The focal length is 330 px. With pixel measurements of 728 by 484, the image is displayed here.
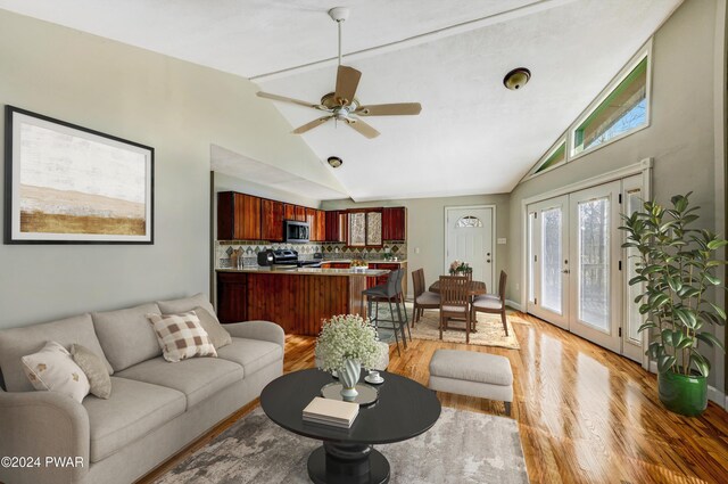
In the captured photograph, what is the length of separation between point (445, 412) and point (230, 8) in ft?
11.0

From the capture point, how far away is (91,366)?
1.84 meters

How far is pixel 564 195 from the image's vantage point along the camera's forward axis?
501 centimetres

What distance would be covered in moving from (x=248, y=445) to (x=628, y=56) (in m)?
5.13

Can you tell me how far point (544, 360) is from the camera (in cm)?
377

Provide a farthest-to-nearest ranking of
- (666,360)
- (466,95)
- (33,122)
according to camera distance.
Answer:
(466,95), (666,360), (33,122)

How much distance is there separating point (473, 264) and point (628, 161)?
395cm

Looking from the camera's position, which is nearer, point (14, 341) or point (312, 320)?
point (14, 341)

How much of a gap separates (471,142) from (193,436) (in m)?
5.08

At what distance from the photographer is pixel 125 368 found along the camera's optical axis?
90.0 inches

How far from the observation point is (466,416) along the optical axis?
255 centimetres

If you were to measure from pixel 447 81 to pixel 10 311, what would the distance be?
4307mm

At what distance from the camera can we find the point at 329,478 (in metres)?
1.76

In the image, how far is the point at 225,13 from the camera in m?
2.37

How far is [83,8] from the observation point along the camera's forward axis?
7.06 ft

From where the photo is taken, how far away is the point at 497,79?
3824 millimetres

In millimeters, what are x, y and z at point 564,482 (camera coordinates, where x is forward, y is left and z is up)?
(1852, -1115, -1334)

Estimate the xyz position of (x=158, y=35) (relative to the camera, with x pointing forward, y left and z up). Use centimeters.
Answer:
(262, 162, 162)

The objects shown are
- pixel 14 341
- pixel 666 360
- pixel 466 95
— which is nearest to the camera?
pixel 14 341

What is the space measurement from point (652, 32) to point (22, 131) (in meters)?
5.41

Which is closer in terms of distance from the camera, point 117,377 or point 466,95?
point 117,377

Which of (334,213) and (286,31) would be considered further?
(334,213)

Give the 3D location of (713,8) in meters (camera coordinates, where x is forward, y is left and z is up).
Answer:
(2.69, -2.82, 1.88)
